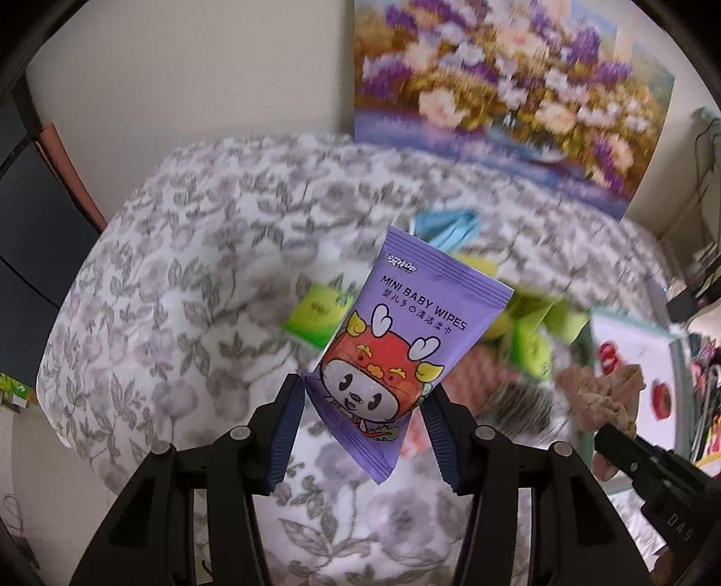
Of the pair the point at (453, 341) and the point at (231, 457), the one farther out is the point at (453, 341).
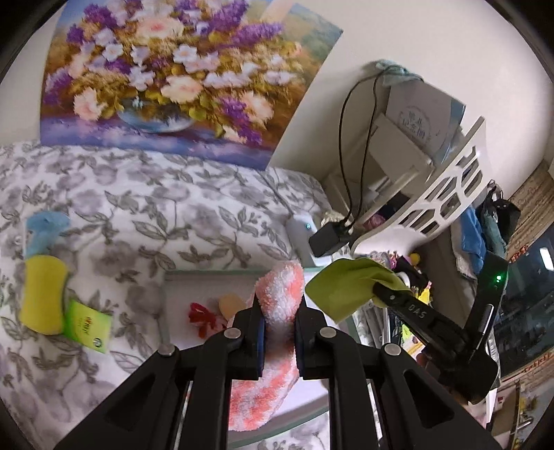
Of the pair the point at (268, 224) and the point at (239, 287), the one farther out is the point at (268, 224).
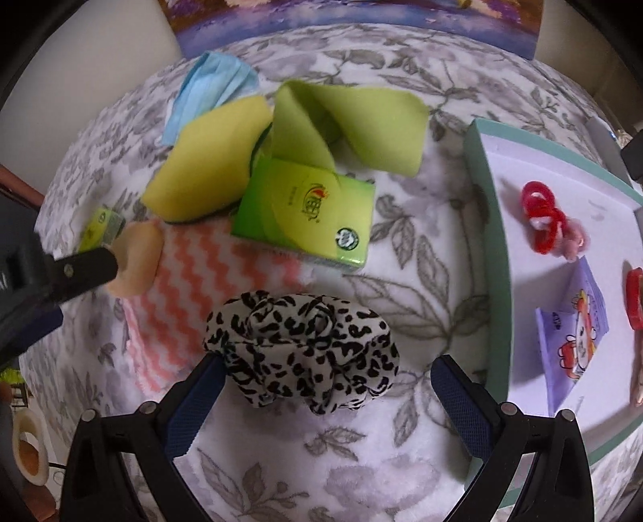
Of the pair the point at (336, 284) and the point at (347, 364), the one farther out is the point at (336, 284).
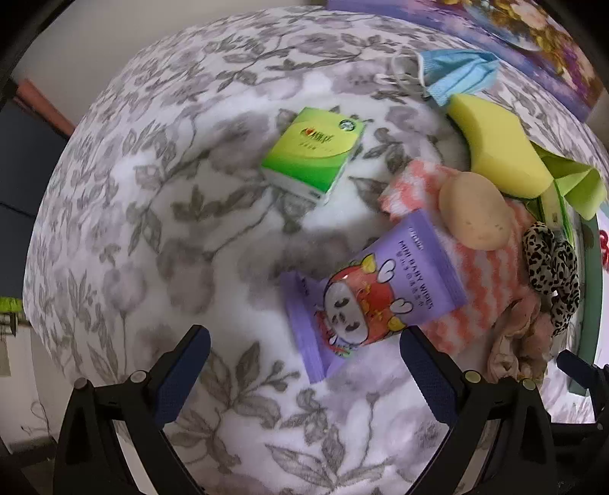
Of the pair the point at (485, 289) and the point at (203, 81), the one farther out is the point at (203, 81).
